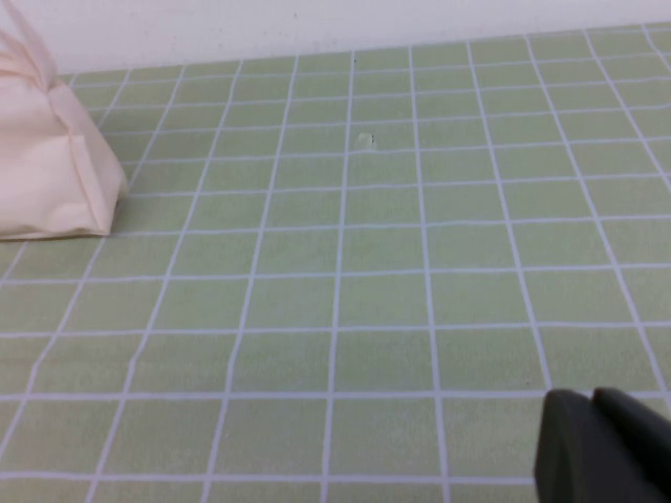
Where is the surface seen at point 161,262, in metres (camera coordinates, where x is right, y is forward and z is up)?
(-0.091, 0.350, -0.002)

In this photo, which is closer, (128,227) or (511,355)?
(511,355)

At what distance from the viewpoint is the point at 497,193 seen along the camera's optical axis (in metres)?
0.377

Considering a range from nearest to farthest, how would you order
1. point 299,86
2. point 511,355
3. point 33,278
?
1. point 511,355
2. point 33,278
3. point 299,86

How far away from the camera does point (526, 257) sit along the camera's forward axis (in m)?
0.338

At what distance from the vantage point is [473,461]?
257 millimetres

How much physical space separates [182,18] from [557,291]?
1.192 feet

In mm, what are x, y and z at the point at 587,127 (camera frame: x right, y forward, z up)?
(173, 421, 87)

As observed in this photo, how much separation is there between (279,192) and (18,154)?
14.4cm

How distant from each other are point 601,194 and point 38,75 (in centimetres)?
31.1

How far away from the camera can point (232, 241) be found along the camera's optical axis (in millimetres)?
360

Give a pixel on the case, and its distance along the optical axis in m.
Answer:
(47,169), 0.334 m

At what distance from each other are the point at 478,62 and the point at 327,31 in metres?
0.124

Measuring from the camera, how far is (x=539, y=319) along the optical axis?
1.008 ft

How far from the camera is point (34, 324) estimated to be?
0.323m

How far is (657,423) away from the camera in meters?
0.099

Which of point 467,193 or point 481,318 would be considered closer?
point 481,318

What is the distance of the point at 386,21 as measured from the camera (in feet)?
1.688
